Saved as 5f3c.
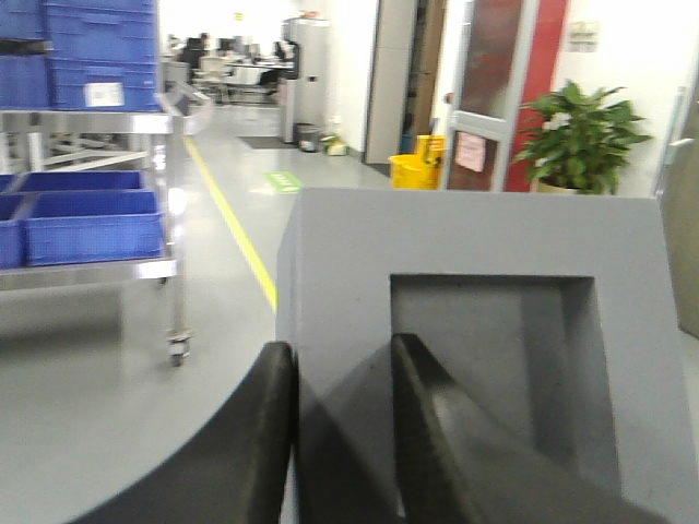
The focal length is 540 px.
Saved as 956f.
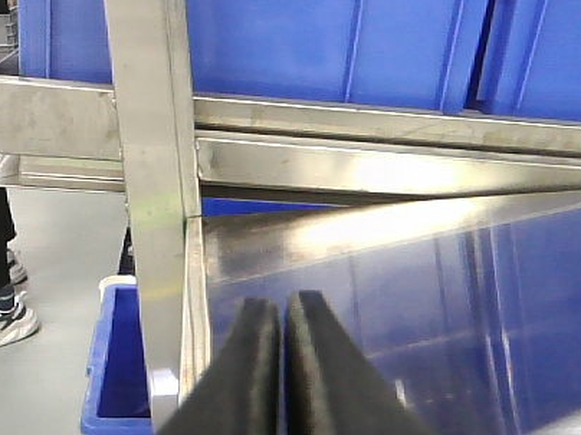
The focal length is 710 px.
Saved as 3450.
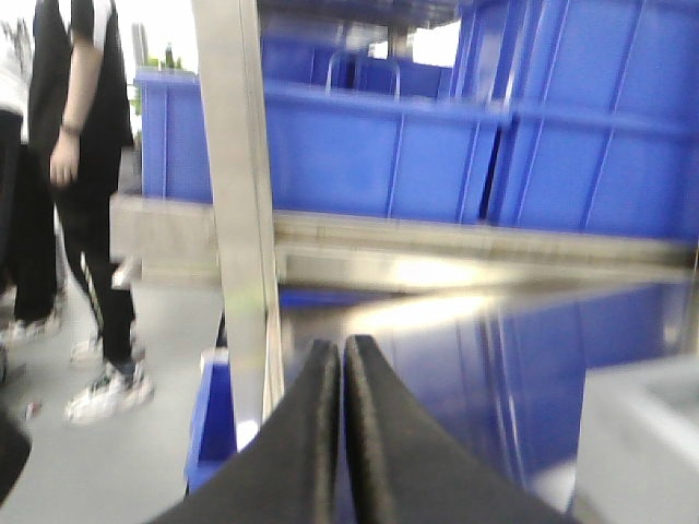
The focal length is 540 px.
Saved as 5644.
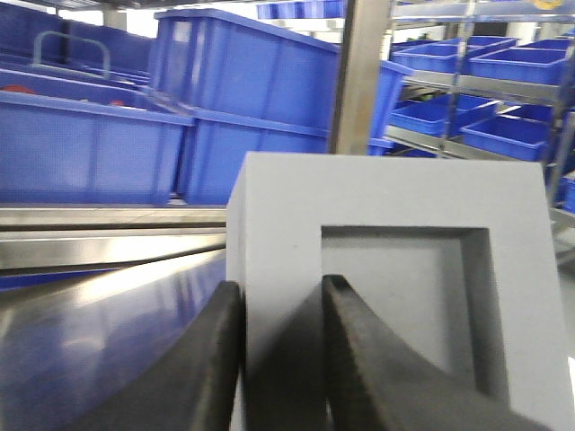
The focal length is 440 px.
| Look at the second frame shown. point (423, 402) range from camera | 0.4 meters |
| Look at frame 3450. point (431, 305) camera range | 0.6 meters |
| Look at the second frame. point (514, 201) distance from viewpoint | 0.6 meters |
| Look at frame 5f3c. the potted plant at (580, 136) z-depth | 2.6 meters |
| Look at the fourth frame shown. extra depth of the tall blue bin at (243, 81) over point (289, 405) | 0.7 meters |
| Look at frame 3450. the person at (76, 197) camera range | 1.7 meters |
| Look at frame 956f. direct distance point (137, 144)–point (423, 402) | 0.3 meters |
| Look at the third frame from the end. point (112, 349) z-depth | 1.0 meters |
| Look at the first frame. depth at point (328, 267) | 0.1 meters |
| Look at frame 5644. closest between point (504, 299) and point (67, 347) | point (504, 299) |
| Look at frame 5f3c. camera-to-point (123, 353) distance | 2.0 meters |
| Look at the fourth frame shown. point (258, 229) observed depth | 0.1 meters |
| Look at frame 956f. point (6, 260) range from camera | 1.9 meters |
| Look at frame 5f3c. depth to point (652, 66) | 2.5 meters |
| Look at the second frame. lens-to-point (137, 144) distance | 0.6 meters |
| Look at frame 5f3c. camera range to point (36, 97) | 1.7 meters |
